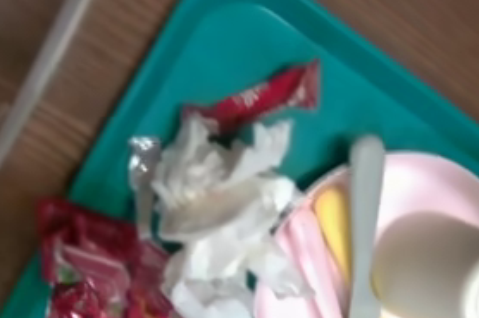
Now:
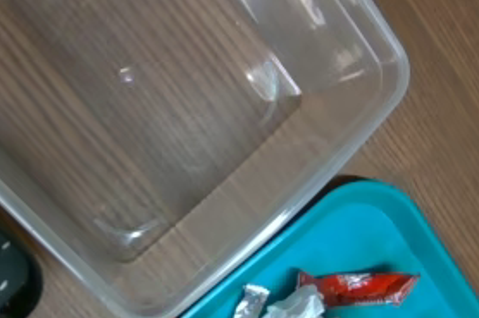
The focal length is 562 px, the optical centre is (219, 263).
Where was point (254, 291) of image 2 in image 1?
[143, 143]
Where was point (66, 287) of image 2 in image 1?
out of view
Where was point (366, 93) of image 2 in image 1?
out of view
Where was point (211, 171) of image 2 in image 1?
[44, 25]
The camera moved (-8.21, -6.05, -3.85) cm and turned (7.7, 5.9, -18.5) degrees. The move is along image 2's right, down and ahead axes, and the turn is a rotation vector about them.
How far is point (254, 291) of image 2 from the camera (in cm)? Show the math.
Same point in image 1: (143, 143)
Lens distortion: small
Without the rotation = (143, 143) rotated by (-7.7, -5.9, 18.5) degrees = (116, 191)
Parallax in x = 116 − 254 = -138 px
Pixels from centre = 116 − 219 = -103 px
Depth = (focal length × move right − pixels from centre × move ahead) ÷ parallax = (562 × (-8.21) − (-103) × (-3.85)) ÷ (-138) = (-4614.02 − 396.55) ÷ (-138) = -5010.57 ÷ (-138) = 36.3 cm
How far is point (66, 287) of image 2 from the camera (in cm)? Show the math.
Same point in image 1: out of view, so can't triangulate
Depth ≈ 33.9 cm
